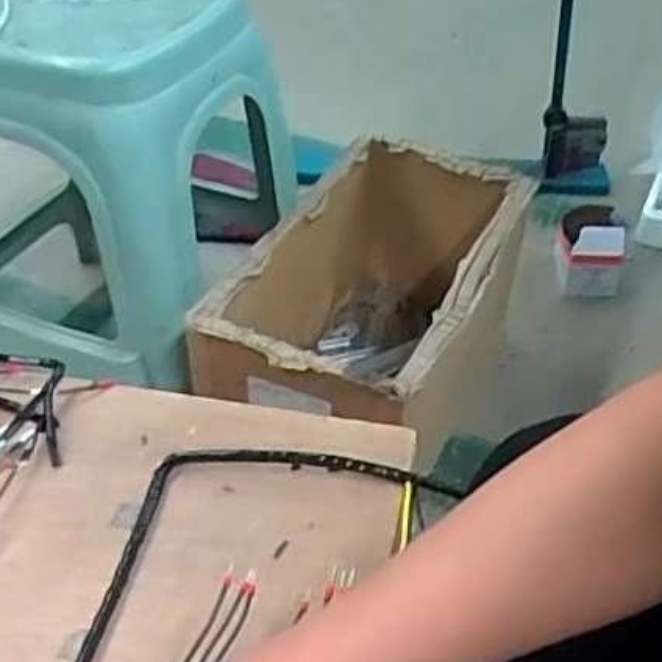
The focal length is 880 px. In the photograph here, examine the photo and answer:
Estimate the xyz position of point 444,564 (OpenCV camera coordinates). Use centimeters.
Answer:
(4.9, 10.0, 37.0)

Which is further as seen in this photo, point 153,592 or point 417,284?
point 417,284

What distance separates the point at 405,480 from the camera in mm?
669

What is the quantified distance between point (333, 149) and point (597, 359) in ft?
2.13

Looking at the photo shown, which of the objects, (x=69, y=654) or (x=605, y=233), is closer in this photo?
(x=69, y=654)

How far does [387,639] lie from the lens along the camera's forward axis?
0.37 meters

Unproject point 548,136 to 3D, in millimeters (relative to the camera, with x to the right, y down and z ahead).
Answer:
(372, -329, 1530)

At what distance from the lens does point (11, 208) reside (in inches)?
60.77

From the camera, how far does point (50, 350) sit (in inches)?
39.87

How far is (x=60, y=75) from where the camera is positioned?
838 mm

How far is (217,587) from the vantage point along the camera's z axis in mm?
582

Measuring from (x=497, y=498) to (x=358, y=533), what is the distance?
0.881 feet

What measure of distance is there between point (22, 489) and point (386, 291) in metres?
0.69

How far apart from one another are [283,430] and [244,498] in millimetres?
69

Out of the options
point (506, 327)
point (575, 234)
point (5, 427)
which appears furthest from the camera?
point (575, 234)

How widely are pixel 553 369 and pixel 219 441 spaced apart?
2.213 feet

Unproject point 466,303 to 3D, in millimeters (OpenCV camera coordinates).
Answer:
(144, -28, 939)

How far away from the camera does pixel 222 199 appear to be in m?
1.25

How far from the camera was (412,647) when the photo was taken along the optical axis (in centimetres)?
36.4

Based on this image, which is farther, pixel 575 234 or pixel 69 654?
pixel 575 234

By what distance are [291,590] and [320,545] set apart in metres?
0.04

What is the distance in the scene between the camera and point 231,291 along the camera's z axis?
91.9 centimetres

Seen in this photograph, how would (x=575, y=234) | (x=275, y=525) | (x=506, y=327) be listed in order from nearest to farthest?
1. (x=275, y=525)
2. (x=506, y=327)
3. (x=575, y=234)
